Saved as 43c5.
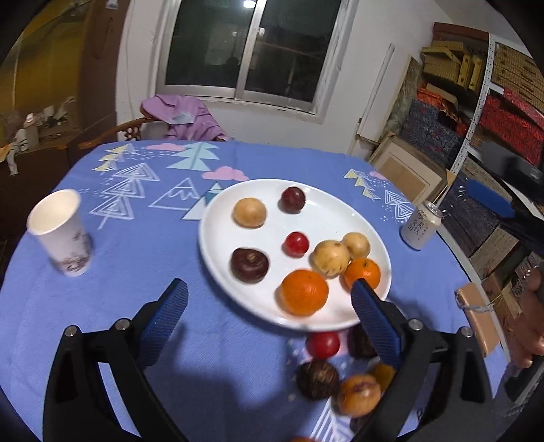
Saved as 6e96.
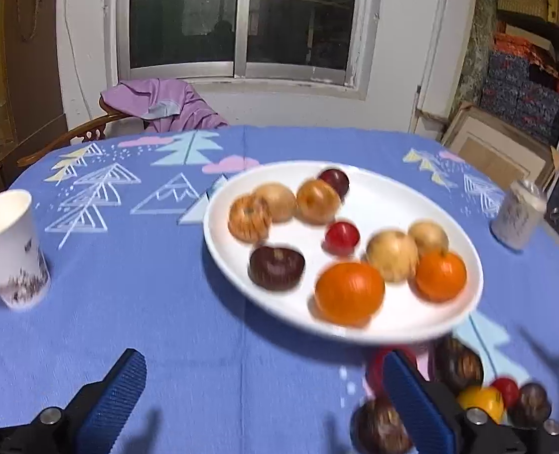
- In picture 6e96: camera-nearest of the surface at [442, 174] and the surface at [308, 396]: The surface at [308, 396].
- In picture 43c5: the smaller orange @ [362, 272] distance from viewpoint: 21.8 cm.
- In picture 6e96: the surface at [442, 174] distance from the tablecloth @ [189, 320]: 49.3 cm.
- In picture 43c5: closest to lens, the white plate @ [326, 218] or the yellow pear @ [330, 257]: The yellow pear.
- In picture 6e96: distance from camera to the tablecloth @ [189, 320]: 20.4 cm.
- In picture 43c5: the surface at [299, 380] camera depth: 14.8 cm.
